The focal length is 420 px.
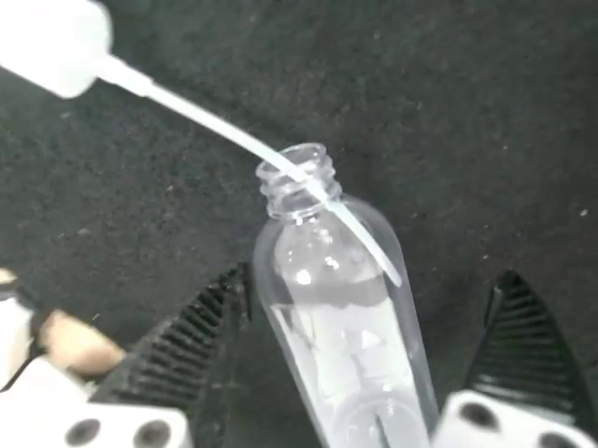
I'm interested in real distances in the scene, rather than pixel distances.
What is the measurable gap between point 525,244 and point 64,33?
147 millimetres

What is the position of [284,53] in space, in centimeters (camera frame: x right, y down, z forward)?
(-0.3, -4.4, 11.3)

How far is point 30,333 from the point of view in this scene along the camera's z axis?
15.8 cm

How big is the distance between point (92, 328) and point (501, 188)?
0.15 metres

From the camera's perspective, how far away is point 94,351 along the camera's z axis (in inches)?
6.41

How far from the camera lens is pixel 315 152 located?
0.12 meters

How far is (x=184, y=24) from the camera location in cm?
11.1

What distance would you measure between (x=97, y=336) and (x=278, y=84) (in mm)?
115

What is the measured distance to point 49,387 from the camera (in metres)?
0.15

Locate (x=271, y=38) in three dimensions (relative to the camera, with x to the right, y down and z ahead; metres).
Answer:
(-0.006, -0.047, 0.112)

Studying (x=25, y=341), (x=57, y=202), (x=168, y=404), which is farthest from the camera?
(x=25, y=341)

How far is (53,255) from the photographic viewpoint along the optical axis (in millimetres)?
144

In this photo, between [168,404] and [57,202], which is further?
[57,202]

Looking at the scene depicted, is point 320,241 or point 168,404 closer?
point 168,404

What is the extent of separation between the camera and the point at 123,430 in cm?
7.2

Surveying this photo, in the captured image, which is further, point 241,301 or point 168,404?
point 241,301

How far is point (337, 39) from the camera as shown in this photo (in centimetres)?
11.1

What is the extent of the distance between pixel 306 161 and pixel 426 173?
37 mm

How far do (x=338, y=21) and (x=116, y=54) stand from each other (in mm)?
60

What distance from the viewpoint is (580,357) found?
157 mm

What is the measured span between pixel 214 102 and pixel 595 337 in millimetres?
155

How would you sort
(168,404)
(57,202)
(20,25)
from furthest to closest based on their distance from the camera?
(57,202) → (20,25) → (168,404)

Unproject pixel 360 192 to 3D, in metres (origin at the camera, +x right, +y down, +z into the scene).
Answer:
(0.020, -0.008, 0.130)
